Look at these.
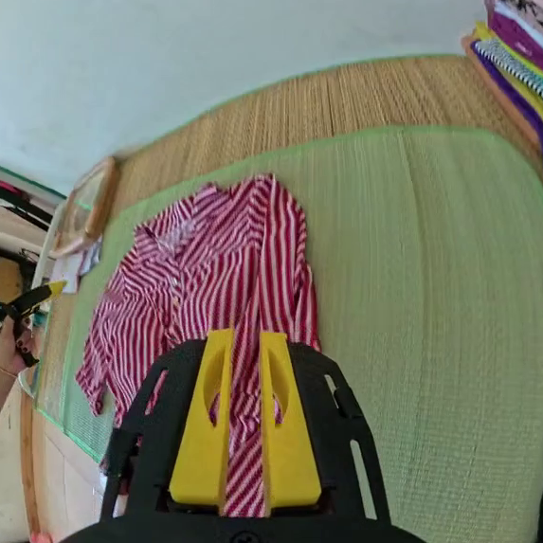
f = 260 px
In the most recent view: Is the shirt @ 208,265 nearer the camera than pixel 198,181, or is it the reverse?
the shirt @ 208,265

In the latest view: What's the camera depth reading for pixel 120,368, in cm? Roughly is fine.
roughly 38 cm

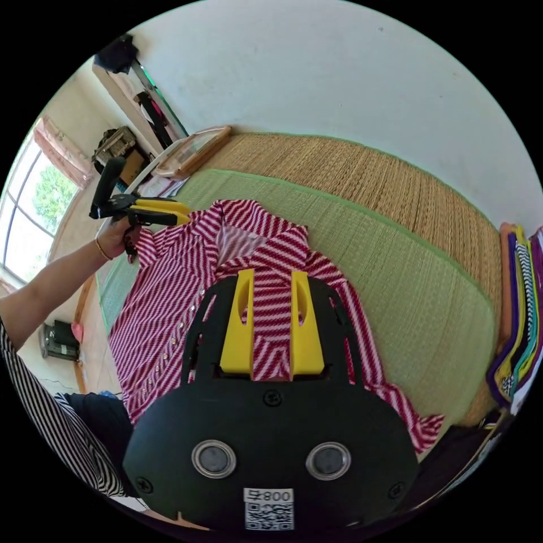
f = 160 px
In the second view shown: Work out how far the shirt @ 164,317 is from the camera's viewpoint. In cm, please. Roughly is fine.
roughly 24 cm

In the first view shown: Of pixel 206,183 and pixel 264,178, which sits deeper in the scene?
pixel 206,183

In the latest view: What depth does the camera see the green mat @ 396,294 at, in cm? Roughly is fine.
roughly 16 cm

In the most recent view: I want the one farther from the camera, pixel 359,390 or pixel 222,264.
pixel 222,264

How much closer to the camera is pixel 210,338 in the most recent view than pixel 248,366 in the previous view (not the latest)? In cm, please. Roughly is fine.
21 cm

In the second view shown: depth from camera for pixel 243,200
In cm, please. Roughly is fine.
roughly 27 cm

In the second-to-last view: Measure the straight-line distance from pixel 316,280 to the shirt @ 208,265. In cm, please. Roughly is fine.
roughly 16 cm

